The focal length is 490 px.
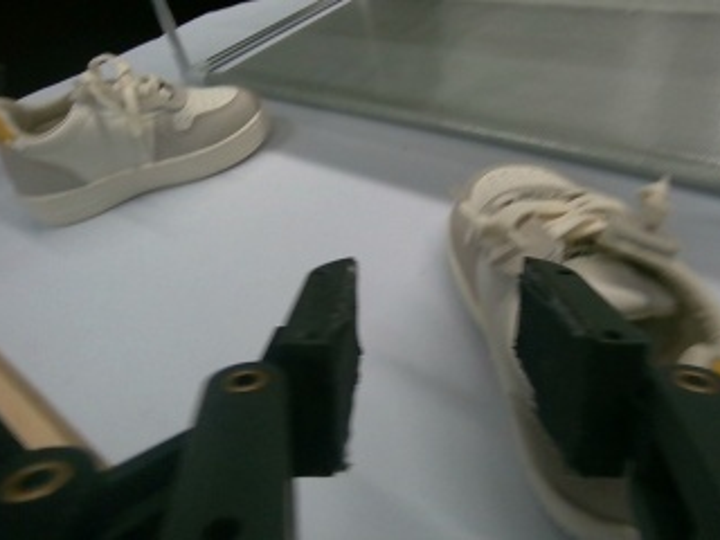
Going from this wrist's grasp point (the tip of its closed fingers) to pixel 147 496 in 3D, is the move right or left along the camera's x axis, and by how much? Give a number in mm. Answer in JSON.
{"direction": "left", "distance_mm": 44}

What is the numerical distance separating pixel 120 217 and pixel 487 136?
237mm

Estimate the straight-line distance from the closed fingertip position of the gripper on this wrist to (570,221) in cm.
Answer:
5.9

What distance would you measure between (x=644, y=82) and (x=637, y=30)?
3.46 inches

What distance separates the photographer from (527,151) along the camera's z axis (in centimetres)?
28.9

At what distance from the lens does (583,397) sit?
0.07 meters

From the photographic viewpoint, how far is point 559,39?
1.266ft

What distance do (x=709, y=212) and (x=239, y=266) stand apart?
23.7 cm

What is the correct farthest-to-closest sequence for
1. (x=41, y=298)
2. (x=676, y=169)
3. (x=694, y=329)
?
(x=41, y=298), (x=676, y=169), (x=694, y=329)

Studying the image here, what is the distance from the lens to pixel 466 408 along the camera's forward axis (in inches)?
7.10

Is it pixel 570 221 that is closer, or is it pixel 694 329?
pixel 694 329

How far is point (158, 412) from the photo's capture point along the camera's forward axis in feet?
0.68

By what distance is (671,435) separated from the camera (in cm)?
5.8

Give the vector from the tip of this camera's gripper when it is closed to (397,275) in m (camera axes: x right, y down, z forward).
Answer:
(0.001, -0.004, 0.125)

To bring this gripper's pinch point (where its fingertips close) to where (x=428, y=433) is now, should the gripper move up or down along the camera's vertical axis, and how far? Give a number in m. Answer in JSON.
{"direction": "down", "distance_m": 0.053}

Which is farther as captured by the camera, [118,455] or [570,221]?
[118,455]

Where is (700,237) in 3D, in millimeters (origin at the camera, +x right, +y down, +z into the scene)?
(157, -15, 213)

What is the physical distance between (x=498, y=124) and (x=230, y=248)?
184 millimetres

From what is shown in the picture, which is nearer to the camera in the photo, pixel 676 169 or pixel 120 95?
pixel 676 169

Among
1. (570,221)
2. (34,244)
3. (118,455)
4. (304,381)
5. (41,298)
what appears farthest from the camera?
(34,244)

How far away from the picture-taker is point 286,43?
0.49m

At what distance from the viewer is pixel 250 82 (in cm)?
42.6

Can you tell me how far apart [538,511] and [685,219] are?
0.16 meters

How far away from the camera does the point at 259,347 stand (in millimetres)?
222

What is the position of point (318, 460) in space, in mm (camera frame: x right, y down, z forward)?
(-6, 30, 77)

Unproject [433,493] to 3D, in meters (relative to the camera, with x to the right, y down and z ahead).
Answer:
(0.025, 0.075, 0.162)

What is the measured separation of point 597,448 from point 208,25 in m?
0.63
